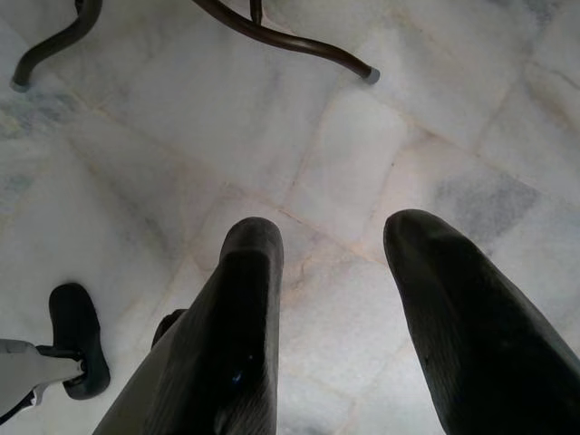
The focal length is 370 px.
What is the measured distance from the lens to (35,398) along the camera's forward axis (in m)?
0.486

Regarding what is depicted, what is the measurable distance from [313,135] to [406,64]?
21.5cm

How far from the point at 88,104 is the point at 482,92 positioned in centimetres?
71.4

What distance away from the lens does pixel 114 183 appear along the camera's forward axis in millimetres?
646

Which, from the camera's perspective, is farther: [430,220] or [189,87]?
[189,87]

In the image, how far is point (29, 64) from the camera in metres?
0.576

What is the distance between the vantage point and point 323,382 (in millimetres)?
643

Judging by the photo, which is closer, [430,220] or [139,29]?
[430,220]

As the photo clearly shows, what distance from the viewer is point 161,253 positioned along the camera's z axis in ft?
2.109

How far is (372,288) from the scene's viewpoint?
647 millimetres

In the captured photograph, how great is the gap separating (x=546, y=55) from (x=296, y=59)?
0.460 m

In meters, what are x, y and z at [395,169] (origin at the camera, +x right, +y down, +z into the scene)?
(0.188, -0.083, 0.654)

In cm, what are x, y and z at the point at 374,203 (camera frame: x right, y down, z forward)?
(15.0, -2.1, 65.2)

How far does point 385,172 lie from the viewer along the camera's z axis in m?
0.654

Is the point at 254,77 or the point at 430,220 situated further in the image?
the point at 254,77

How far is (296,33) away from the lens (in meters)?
0.659

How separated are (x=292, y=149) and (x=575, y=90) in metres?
0.530

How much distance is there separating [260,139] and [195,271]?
261mm

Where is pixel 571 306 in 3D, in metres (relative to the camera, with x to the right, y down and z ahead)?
(0.504, 0.164, 0.653)

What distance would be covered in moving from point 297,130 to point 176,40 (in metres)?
0.275

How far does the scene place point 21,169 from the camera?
2.120 ft
